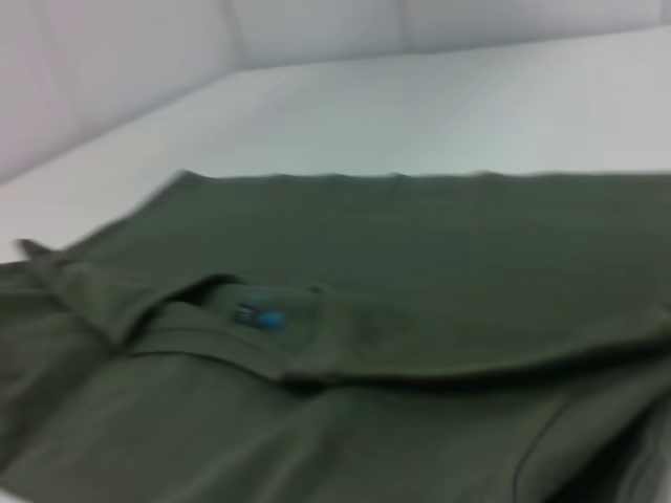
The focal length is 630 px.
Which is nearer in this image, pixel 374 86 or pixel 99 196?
pixel 99 196

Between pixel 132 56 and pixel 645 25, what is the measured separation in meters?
0.800

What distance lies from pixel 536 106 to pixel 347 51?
0.493 meters

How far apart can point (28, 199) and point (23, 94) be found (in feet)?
0.740

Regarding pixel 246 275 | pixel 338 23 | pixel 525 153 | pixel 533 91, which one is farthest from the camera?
pixel 338 23

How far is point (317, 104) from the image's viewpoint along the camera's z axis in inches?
36.66

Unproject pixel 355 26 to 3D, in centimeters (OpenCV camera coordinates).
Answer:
(2.4, -38.3, 107.9)

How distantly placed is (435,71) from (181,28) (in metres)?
0.508

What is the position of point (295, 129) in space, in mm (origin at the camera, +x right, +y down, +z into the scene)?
(-62, -164, 839)

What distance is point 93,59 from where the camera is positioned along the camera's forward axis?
3.393 feet

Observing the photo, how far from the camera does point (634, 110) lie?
24.89 inches

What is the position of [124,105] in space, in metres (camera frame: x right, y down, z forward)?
(-0.371, -0.253, 1.093)

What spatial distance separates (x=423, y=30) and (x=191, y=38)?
44.4 cm

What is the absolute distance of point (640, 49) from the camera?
31.70 inches

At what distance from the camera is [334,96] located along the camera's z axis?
944 mm

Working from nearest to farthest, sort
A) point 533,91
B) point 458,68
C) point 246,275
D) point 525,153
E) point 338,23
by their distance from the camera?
point 246,275
point 525,153
point 533,91
point 458,68
point 338,23

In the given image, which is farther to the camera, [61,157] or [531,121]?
[61,157]

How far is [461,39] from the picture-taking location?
3.281 ft

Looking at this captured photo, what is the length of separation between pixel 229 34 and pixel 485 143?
0.755 m

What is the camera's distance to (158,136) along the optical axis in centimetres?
95.9

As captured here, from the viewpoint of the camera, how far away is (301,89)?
3.382ft

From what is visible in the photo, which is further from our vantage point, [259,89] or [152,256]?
[259,89]

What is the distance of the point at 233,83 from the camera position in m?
1.189
